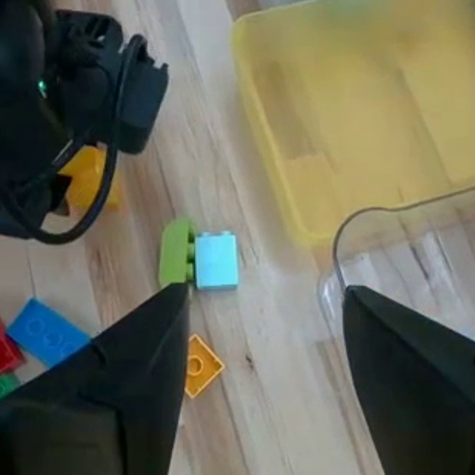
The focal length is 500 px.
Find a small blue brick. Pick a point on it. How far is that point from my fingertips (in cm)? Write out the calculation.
Where the fingertips would meet: at (270, 303), depth ≈ 10.9 cm
Small blue brick: at (42, 331), depth ≈ 36.9 cm
Forward = object depth − fingertip depth = 36.9 − 10.9 = 26.0 cm
Right of the fingertips ≈ -14.4 cm
Down from the fingertips ≈ 6.5 cm
Straight-line distance = √(forward² + right² + down²) = √(26.0² + (-14.4)² + 6.5²) = 30.4 cm
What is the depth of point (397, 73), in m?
0.449
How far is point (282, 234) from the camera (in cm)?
40.5
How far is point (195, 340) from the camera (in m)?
0.362
